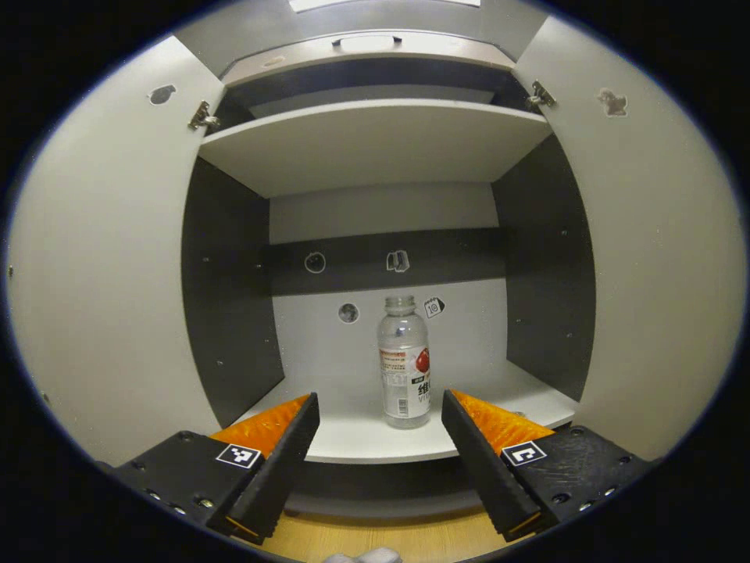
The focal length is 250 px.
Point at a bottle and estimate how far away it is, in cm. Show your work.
Pixel: (403, 349)
Endpoints: (380, 363), (429, 360)
Apparent span = sqrt((429 - 380)^2 + (363 - 360)^2) = 49 px
True span: about 5.7 cm
Depth = focal length * true span / apparent span = 250 * 5.7 / 49 = 29.1 cm
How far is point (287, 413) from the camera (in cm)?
11.9
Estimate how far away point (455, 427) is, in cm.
11.5
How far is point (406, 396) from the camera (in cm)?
27.0
